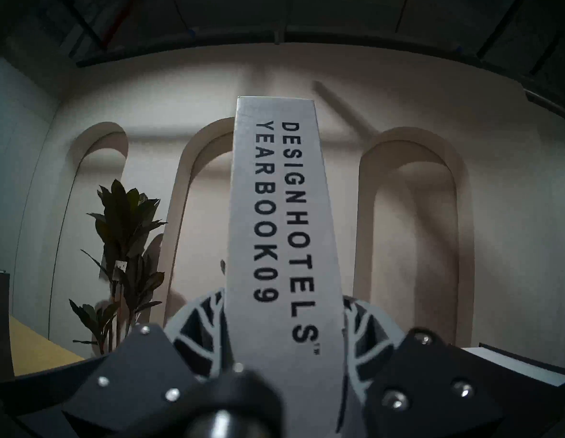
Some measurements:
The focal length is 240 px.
Q: Given the spot at pixel x=333, y=7 and the spot at pixel x=94, y=207, return the one closer to the camera.
A: spot at pixel x=94, y=207
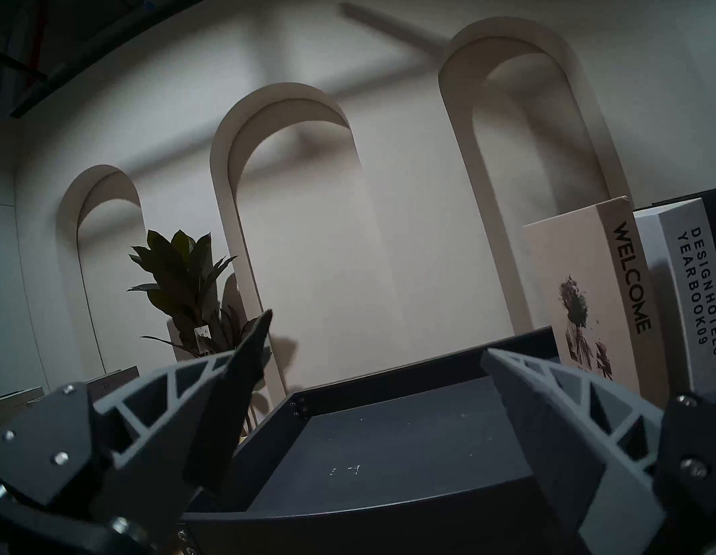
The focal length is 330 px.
Q: Given the spot at pixel x=314, y=305 and the spot at pixel x=162, y=299, return the one closer to the camera.
A: spot at pixel x=162, y=299
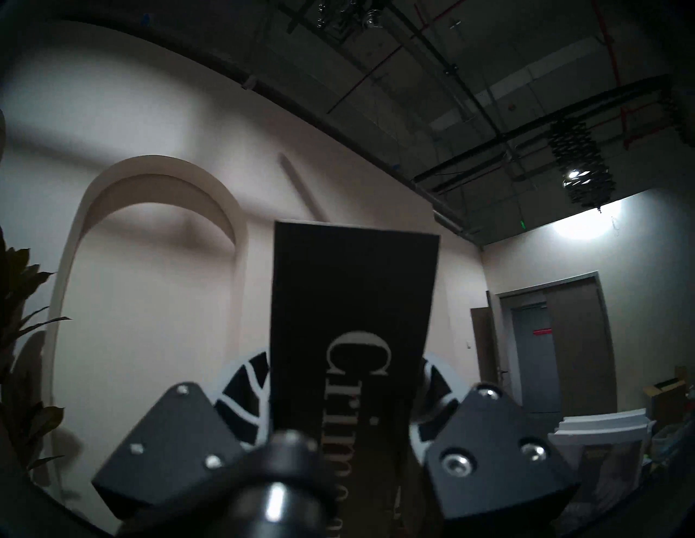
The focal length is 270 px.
Q: Given the spot at pixel x=583, y=243 and the spot at pixel x=212, y=313, return the one closer to the camera.
A: spot at pixel x=212, y=313
